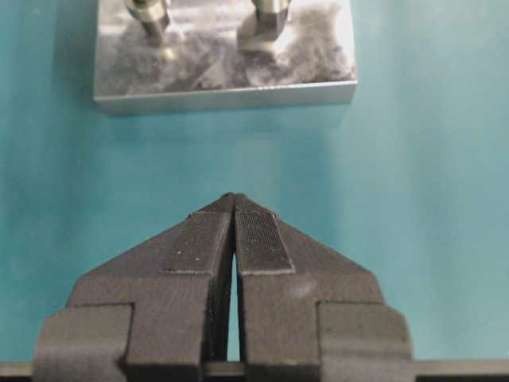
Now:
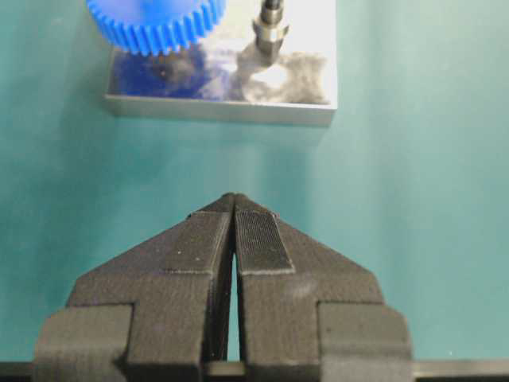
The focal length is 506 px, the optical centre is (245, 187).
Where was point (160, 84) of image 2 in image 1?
[153, 78]
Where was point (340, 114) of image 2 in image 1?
[362, 87]
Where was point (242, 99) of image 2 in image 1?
[248, 84]
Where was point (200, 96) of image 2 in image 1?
[200, 86]
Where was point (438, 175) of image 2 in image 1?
[481, 147]
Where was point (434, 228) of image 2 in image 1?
[481, 210]
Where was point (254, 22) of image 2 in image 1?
out of view
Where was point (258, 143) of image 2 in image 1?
[271, 131]
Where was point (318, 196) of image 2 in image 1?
[345, 186]
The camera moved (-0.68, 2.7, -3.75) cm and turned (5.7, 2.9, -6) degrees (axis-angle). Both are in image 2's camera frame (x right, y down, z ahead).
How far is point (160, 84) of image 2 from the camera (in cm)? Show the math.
Same point in image 1: (153, 78)
Lens distortion: small
Corrected for the turn = (153, 78) rotated by (-5.7, -2.9, 6) degrees = (137, 119)
Shift in y = 119 - 84 = 35 px
Pixels from centre = 119 - 187 = -68 px
Depth = (focal length * move down - pixels from centre * move ahead) / shift = (506 * 2.7 - (-68) * (-3.75)) / 35 = (1366.2 - 255) / 35 = 1111.2 / 35 = 31.7 cm
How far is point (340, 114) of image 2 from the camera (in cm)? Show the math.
Same point in image 1: (362, 87)
Lens distortion: small
Corrected for the turn = (362, 87) rotated by (-5.7, -2.9, 6) degrees = (341, 150)
Shift in y = 150 - 114 = 36 px
Pixels from centre = 150 - 187 = -37 px
Depth = (focal length * move down - pixels from centre * move ahead) / shift = (506 * 2.7 - (-37) * (-3.75)) / 36 = (1366.2 - 138.75) / 36 = 1227.45 / 36 = 34.1 cm
